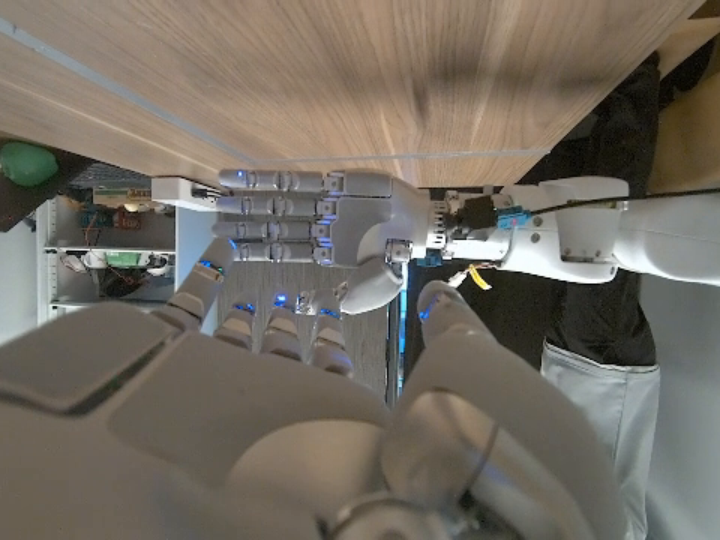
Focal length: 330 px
**How far is the point at column 489, row 110 from where the picture was taken? [cm]**
35.1

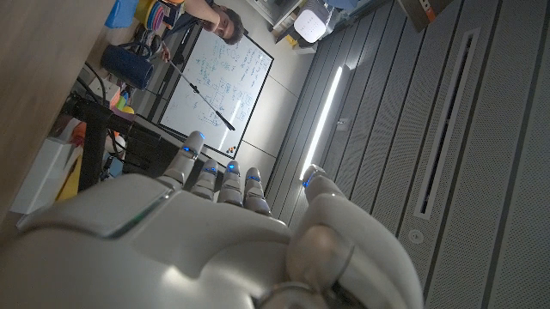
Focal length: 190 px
**How far is the point at column 378, row 57 from where the picture was taken? [cm]**
166.1

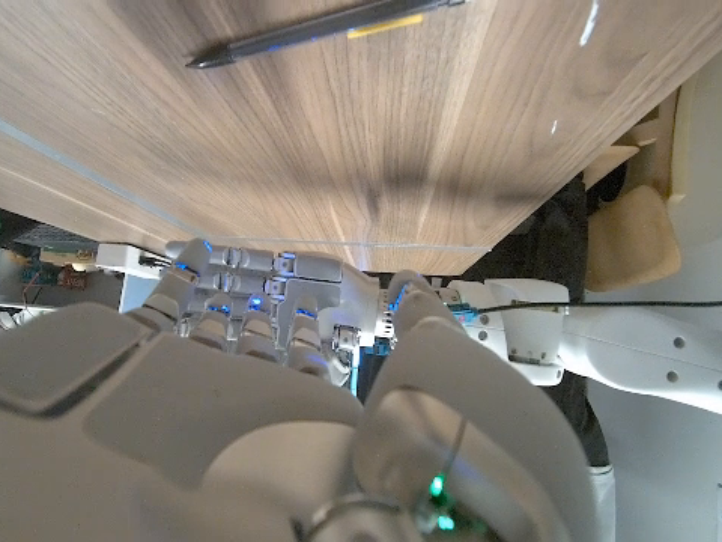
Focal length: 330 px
**How far is the point at column 48, row 190 from where the picture was taken? [cm]**
37.1

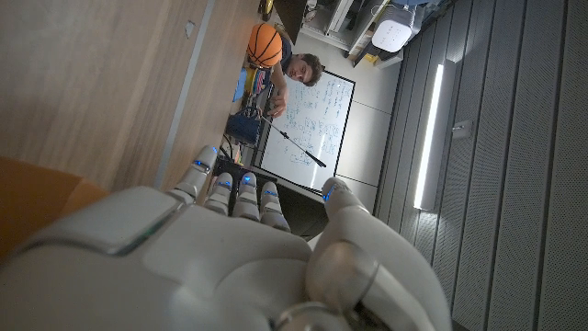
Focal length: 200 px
**How far is the point at column 332, row 52 from where the picture was taken? [cm]**
218.1

